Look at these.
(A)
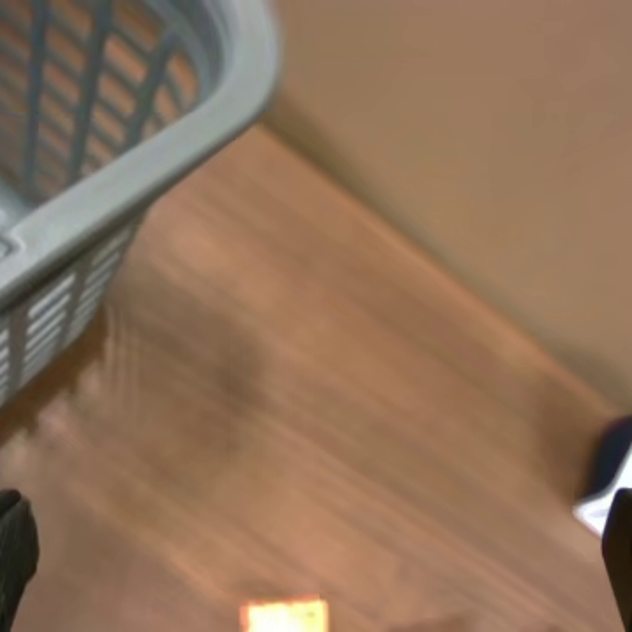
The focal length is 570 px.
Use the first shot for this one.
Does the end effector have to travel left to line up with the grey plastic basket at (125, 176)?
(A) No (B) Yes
(B)
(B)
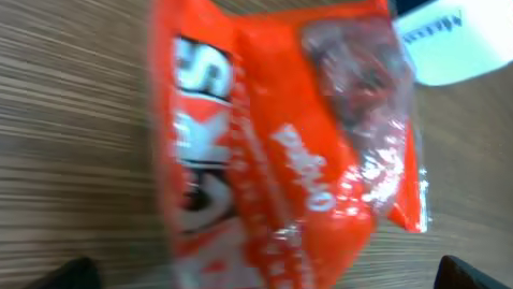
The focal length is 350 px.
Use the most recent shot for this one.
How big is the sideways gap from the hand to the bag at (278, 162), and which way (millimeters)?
4 millimeters right
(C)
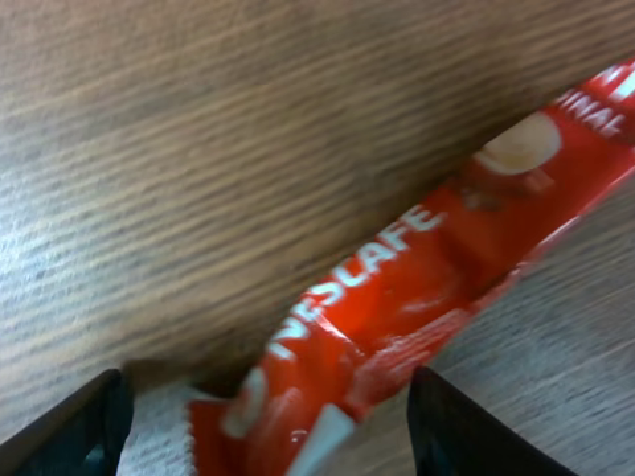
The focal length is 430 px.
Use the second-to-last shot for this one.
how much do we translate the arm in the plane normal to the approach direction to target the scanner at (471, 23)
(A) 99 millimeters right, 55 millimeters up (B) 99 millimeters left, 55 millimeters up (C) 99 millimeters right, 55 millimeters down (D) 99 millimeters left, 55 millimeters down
(A)
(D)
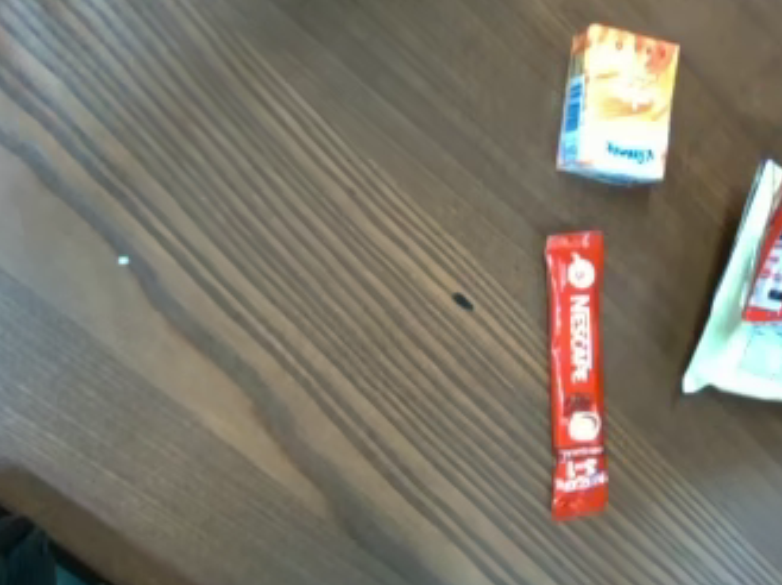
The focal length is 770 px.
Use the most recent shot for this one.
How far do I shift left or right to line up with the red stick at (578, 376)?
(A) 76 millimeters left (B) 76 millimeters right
(B)
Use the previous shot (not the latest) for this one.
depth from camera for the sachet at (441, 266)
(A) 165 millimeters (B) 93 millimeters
(B)
